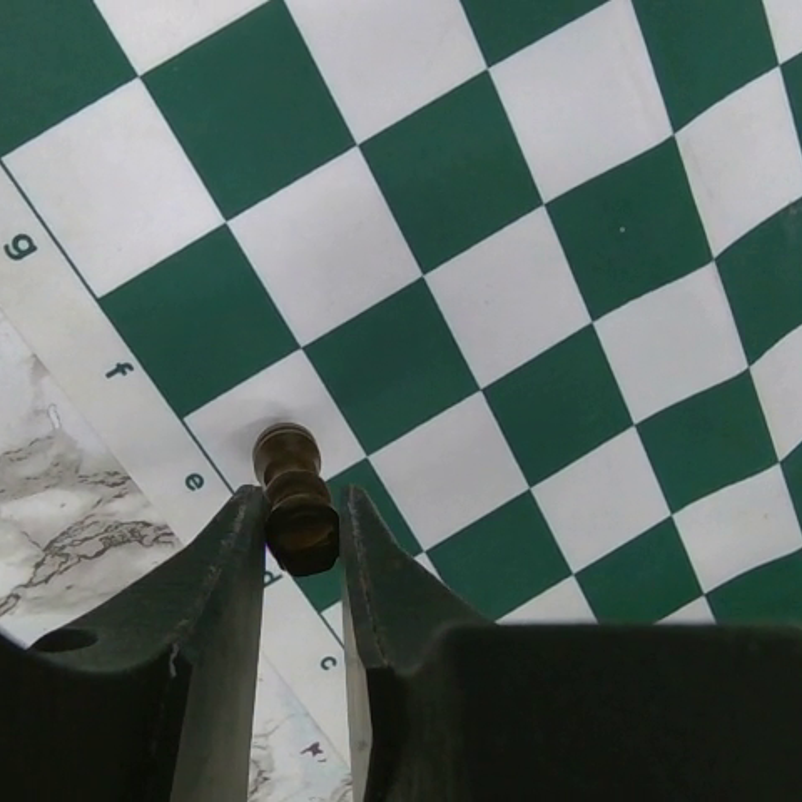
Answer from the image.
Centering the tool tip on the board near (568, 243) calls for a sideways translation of 7.0 cm right.
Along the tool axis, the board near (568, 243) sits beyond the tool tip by 7.8 cm.
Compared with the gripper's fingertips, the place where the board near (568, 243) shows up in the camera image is higher.
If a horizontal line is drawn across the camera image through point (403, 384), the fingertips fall below it.
